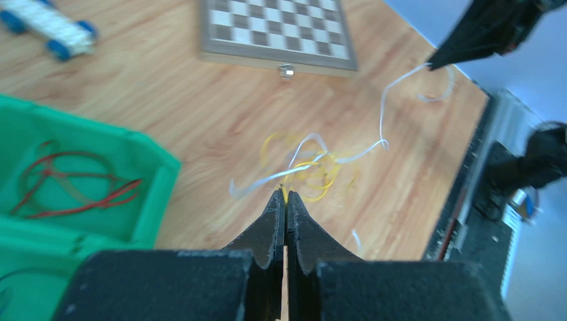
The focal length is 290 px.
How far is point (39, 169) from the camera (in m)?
0.328
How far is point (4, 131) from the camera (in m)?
0.291
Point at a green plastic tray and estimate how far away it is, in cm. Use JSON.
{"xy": [121, 227], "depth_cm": 33.7}
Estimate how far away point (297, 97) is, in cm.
50.3
